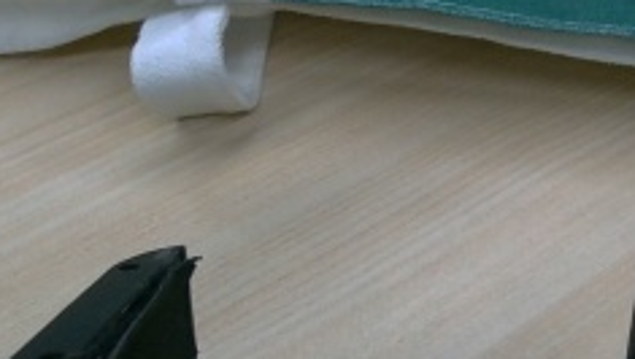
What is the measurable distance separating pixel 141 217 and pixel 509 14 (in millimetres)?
112

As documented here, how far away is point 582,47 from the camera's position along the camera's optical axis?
160mm

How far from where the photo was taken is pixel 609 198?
0.150 metres

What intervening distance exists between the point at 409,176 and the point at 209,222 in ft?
0.178

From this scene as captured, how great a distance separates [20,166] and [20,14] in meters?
0.053

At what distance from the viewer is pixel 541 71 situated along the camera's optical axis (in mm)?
178

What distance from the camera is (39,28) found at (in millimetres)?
193

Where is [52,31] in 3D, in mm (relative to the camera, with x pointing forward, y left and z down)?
(192, 81, -45)

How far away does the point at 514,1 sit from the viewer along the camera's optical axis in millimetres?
164

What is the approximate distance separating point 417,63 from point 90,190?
10.1 centimetres

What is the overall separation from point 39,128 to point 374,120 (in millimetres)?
96

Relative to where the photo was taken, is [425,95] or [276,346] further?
[425,95]

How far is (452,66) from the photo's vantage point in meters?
0.182

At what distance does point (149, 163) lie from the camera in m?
0.167

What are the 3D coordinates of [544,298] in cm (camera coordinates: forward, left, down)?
(13.5, -5.5, 2.9)

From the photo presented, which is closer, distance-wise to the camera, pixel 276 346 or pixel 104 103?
pixel 276 346

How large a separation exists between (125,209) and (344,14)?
8.0 cm

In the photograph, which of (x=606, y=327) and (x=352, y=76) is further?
(x=352, y=76)

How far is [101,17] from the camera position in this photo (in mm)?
187

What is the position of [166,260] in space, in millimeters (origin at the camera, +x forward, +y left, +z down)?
(91, 23, 12)

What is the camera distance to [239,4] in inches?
6.81
